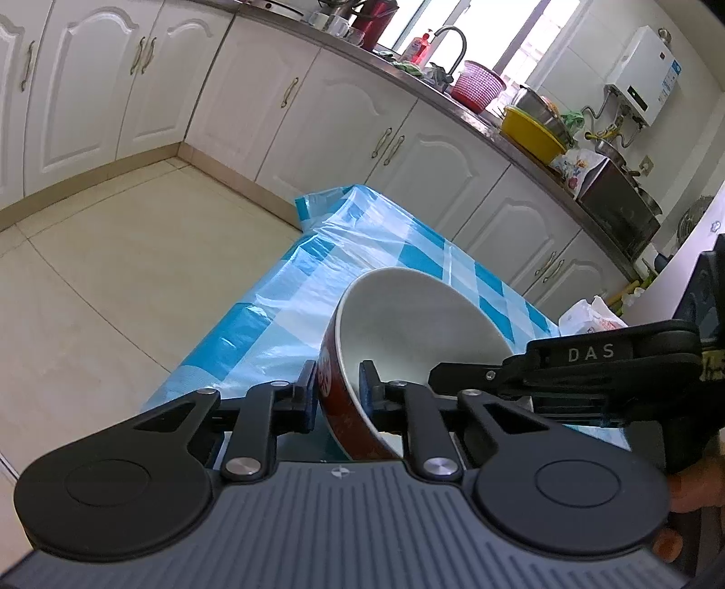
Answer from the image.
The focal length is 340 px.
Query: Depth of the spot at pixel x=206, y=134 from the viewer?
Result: 1.13m
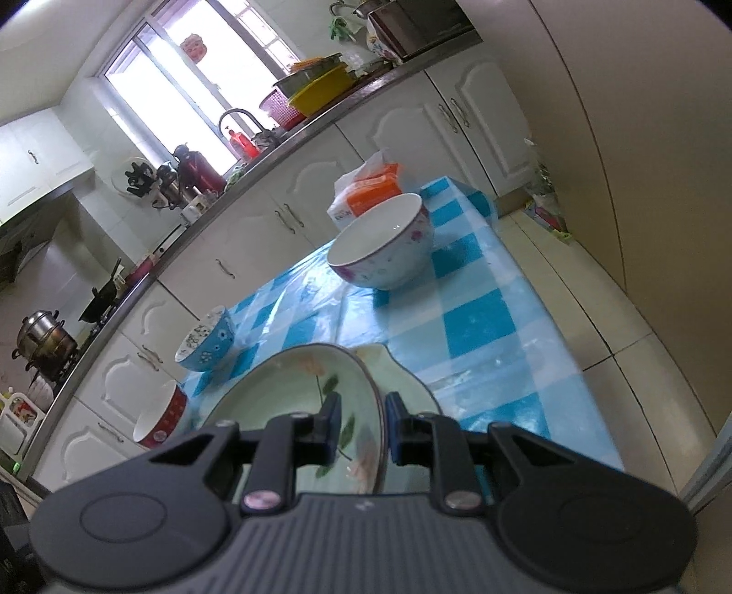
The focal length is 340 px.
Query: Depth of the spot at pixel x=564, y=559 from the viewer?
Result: 0.04m
